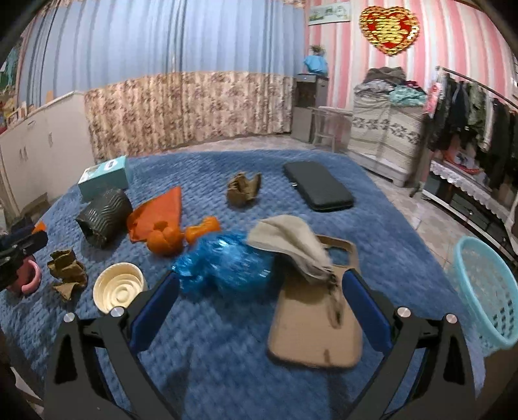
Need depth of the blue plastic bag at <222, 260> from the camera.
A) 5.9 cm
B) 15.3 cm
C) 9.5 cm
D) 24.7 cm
B
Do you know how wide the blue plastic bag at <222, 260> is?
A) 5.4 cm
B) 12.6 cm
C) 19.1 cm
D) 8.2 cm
A
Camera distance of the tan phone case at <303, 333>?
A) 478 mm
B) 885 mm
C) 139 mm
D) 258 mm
C
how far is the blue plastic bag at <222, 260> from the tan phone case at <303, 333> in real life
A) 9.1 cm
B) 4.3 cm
A
